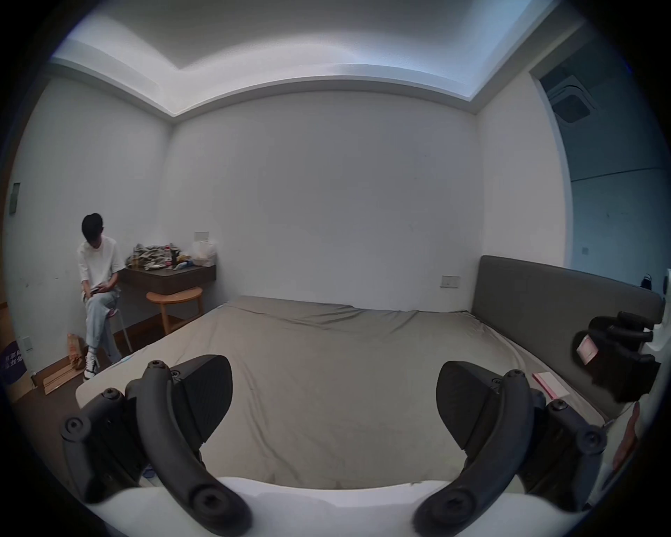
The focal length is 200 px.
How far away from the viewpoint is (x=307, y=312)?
134.5cm

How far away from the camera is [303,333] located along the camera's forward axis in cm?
103.7

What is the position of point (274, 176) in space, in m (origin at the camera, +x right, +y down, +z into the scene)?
(-0.488, -0.735, 1.428)

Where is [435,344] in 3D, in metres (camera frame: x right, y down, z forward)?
(0.541, 0.410, 0.944)

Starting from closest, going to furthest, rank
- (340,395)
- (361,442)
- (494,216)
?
(361,442)
(340,395)
(494,216)

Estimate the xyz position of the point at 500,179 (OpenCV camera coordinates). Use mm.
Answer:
(1256, -688, 1074)

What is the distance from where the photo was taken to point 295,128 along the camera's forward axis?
1360 millimetres

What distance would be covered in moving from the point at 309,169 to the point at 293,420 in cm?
152.9

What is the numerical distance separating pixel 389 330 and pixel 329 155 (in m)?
1.321

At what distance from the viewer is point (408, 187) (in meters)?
1.358

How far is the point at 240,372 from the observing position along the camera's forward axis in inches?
25.16

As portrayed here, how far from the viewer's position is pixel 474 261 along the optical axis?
1.384 meters

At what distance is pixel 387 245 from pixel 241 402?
1.305 m

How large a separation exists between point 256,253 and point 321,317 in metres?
0.746

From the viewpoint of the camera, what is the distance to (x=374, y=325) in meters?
1.185

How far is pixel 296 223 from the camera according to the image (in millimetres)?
1463

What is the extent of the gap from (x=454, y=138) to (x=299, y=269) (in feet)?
5.622

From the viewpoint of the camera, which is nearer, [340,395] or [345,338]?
[340,395]

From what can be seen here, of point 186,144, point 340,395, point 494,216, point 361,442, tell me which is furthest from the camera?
point 186,144

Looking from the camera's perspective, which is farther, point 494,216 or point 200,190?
point 200,190

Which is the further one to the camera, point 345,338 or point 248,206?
point 248,206

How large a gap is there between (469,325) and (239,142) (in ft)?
7.788

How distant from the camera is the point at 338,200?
1.415m
